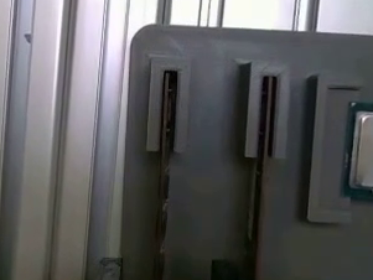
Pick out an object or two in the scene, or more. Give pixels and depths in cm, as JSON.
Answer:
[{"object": "ram", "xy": [166, 112], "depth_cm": 19.2}]

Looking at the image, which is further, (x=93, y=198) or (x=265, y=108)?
(x=93, y=198)

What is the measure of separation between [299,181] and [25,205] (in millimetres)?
116

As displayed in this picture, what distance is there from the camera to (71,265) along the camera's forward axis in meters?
0.211

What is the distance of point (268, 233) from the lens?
20.7 centimetres

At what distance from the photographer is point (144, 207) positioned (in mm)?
203

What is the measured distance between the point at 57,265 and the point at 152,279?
4.2 cm

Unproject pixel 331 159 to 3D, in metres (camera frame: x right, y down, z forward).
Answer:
(0.056, 0.007, 0.199)

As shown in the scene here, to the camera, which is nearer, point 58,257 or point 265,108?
point 265,108

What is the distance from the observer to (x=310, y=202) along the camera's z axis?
0.199 meters

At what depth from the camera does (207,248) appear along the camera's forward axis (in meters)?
0.206

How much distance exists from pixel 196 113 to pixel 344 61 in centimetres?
6.2

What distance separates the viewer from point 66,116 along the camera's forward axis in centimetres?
20.5

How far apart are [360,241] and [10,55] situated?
16.5 cm

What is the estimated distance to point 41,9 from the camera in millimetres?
201

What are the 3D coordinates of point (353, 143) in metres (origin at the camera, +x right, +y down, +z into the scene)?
(0.063, 0.001, 0.195)

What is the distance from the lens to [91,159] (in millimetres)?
208
